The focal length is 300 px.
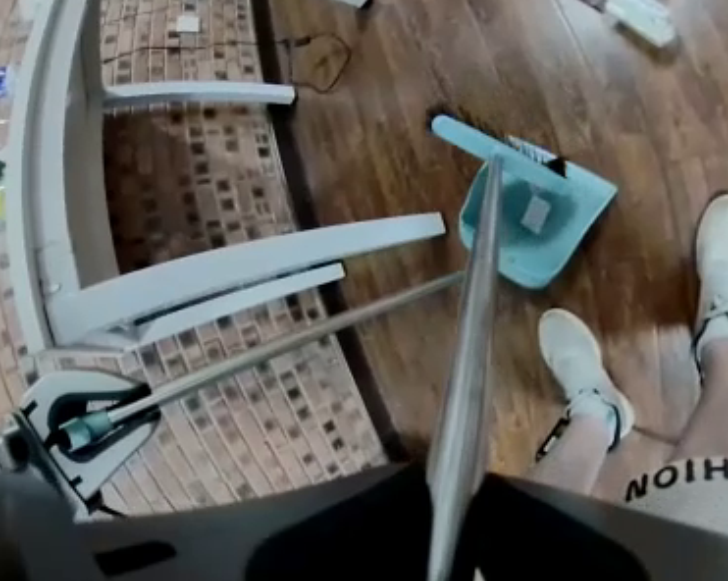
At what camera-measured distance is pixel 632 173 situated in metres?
0.336

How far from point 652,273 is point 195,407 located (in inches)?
47.04

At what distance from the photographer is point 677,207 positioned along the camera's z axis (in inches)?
11.28

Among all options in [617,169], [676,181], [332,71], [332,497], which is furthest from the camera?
[332,71]

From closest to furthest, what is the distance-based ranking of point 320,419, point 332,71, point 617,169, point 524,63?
point 617,169 → point 524,63 → point 332,71 → point 320,419

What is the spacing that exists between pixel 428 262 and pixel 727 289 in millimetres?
653

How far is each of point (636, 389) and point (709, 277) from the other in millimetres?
281

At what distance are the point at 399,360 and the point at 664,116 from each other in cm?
97.1

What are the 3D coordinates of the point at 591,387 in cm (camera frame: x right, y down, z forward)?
(40.1, 17.7, 40.7)

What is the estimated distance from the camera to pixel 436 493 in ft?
0.277

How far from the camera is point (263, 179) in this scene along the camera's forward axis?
1.094m

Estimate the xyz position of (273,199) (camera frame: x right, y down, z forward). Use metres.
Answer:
(-0.337, -0.331, 1.105)

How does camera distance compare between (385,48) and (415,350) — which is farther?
(415,350)

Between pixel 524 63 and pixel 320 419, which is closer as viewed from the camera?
pixel 524 63

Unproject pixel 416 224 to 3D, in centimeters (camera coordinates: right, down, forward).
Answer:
(11.4, -14.9, 65.2)

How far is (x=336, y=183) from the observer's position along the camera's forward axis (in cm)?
102.1

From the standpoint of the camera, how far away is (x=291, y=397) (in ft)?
3.360

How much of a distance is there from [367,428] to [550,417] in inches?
30.12

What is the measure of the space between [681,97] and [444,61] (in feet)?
1.627

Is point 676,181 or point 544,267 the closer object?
point 676,181

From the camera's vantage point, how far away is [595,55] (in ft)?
1.074

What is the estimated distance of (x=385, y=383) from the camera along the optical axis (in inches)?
44.38

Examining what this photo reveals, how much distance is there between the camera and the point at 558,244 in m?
0.468
